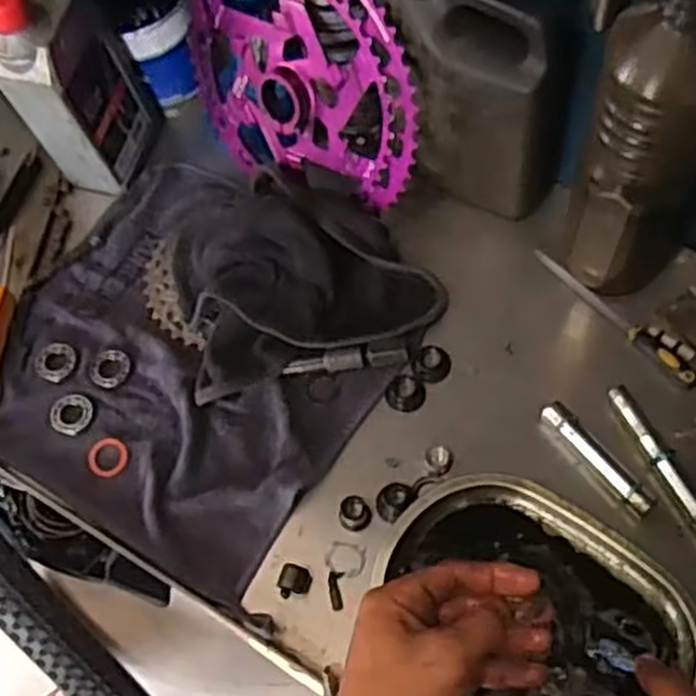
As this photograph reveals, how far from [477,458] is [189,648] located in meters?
0.925

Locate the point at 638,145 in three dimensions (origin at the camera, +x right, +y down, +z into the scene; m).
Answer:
(0.172, -0.119, 0.504)

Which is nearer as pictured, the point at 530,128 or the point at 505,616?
the point at 505,616

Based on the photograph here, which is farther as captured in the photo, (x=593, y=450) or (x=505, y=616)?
(x=593, y=450)

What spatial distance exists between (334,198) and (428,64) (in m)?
0.129

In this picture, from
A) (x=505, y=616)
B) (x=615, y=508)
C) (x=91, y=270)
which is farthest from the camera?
(x=91, y=270)

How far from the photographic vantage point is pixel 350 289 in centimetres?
65.4

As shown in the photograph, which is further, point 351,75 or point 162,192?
point 162,192

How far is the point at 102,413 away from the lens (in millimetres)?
649

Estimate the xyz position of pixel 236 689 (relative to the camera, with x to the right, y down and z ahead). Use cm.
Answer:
(-18.1, 55.1, 135.3)

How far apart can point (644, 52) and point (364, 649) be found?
0.346 m

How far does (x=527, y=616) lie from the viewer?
465 mm

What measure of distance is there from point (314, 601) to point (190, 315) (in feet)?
0.770

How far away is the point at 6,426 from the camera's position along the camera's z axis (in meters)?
0.656

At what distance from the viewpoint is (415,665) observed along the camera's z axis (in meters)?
0.414

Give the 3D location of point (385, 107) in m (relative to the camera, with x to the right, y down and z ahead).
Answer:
(0.027, -0.163, 0.602)

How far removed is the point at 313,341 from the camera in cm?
65.1

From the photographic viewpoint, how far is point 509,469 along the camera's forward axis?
23.72 inches

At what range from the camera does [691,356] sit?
0.614m

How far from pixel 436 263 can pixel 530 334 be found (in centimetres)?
9.8

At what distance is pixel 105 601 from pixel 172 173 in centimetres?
97.3

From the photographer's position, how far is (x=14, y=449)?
0.647 m

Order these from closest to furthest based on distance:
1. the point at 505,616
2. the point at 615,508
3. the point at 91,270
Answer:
1. the point at 505,616
2. the point at 615,508
3. the point at 91,270
